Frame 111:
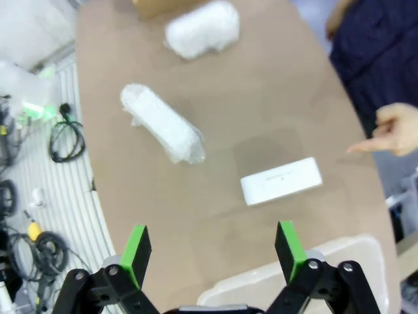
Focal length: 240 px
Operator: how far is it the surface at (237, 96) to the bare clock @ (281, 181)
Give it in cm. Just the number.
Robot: 20.4
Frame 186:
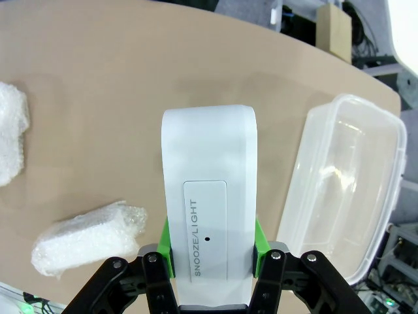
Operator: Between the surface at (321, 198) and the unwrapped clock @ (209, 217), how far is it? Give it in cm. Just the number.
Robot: 39.7
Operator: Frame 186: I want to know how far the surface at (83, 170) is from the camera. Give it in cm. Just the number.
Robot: 34.5
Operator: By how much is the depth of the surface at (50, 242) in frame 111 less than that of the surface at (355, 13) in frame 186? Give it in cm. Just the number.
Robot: 65.7
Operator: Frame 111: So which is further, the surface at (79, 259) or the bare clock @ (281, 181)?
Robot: surface at (79, 259)
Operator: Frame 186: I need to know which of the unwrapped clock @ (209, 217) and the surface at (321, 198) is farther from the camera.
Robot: surface at (321, 198)
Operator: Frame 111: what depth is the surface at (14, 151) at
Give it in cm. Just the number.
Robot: 70.0
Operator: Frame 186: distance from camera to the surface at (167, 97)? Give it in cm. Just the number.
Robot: 35.1
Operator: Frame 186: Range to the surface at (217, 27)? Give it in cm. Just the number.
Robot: 34.5
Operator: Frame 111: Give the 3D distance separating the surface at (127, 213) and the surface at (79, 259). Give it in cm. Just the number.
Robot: 33.8
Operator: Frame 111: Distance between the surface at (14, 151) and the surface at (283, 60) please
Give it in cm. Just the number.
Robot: 95.9
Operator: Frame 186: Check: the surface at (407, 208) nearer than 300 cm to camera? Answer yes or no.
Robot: Yes
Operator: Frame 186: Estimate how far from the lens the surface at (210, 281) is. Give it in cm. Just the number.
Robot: 12.0
